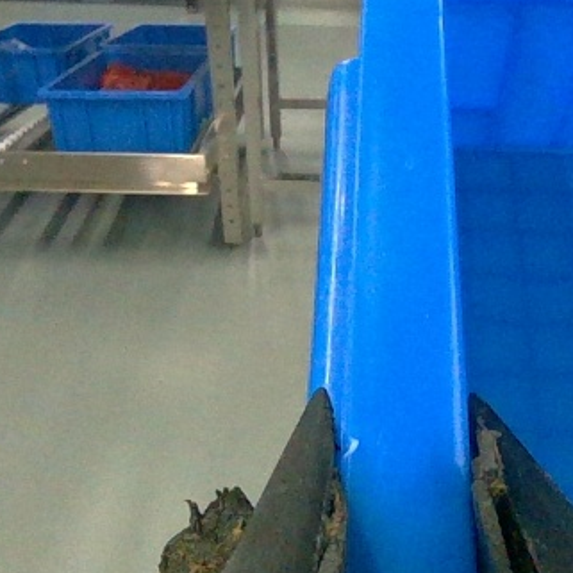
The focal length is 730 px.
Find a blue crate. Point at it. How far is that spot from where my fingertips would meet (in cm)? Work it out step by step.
Where the fingertips would meet: at (401, 421), depth ≈ 10.0 cm
Blue crate: at (91, 118), depth ≈ 163.3 cm
Forward = object depth - fingertip depth = 163.3 - 10.0 = 153.3 cm
Right of the fingertips ≈ -56.6 cm
Down from the fingertips ≈ -33.8 cm
Distance = sqrt(forward^2 + right^2 + down^2) = sqrt(153.3^2 + (-56.6)^2 + (-33.8)^2) = 166.9 cm
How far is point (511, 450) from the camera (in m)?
0.082
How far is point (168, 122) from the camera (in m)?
1.635
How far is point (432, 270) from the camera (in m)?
0.103
